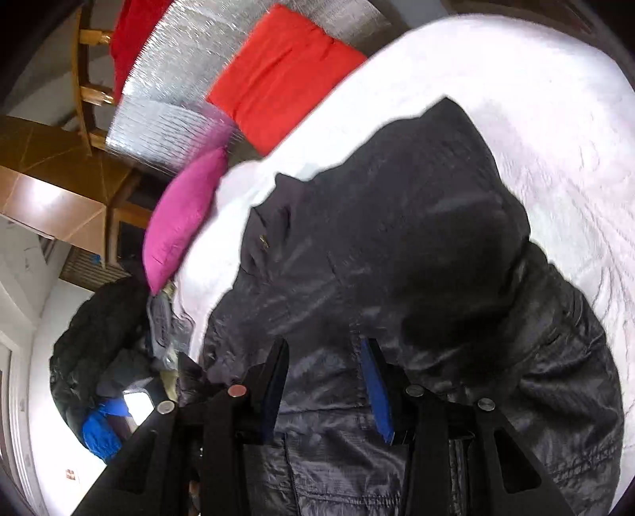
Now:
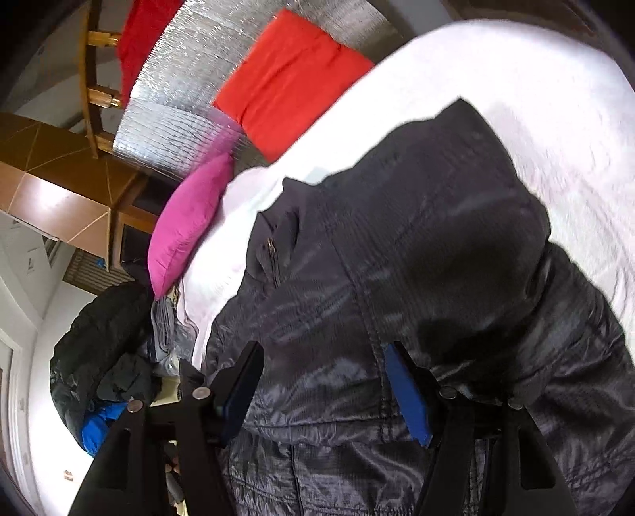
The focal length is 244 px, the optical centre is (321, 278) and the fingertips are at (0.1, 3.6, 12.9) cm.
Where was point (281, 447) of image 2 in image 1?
[275, 436]
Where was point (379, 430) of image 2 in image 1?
[356, 418]
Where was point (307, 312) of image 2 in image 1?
[296, 306]
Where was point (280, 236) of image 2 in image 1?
[272, 232]
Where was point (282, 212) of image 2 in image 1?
[274, 208]
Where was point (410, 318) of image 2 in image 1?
[388, 312]
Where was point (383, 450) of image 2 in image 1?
[369, 438]
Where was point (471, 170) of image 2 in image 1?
[450, 171]
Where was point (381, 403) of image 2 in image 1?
[357, 393]
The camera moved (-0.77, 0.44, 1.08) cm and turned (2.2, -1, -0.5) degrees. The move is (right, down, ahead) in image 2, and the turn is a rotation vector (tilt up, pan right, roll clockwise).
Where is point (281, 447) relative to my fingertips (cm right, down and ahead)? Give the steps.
Match in image 1: (275, 436)
Lens distortion: too large to triangulate
Estimated depth ≈ 19.2 cm
Right of the camera ≈ -3.9 cm
Down from the camera ≈ 16.5 cm
Offset = (right, down, depth) - fingertips = (-3.9, 16.5, 19.2) - (0.1, 3.6, 12.9) = (-4.0, 12.9, 6.3) cm
Between the fingers? no
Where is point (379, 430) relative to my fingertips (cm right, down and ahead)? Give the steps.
Match in image 1: (356, 418)
Lens distortion: too large to triangulate
Estimated depth ≈ 12.9 cm
Right of the camera ≈ 3.6 cm
Down from the camera ≈ 9.6 cm
Offset = (right, down, depth) - fingertips = (3.6, 9.6, 12.9) - (0.1, 3.6, 12.9) = (3.5, 6.0, 0.0) cm
Between the fingers? no
